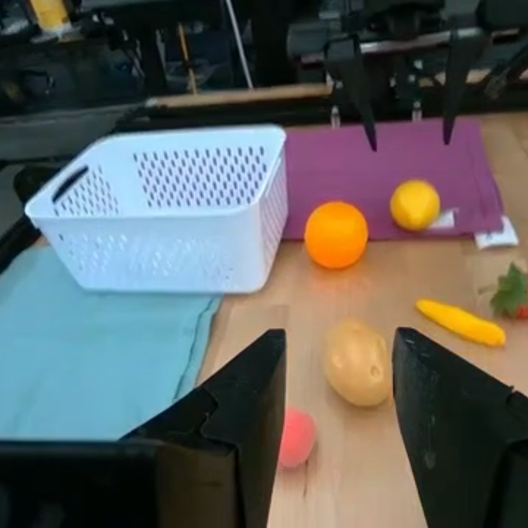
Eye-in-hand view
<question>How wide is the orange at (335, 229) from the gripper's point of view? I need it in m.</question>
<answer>0.050 m.</answer>
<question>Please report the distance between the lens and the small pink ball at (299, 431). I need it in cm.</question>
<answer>25.6 cm.</answer>
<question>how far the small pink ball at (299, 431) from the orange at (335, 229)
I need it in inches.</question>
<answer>6.8 in.</answer>
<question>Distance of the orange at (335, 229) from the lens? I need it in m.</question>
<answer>0.376 m.</answer>
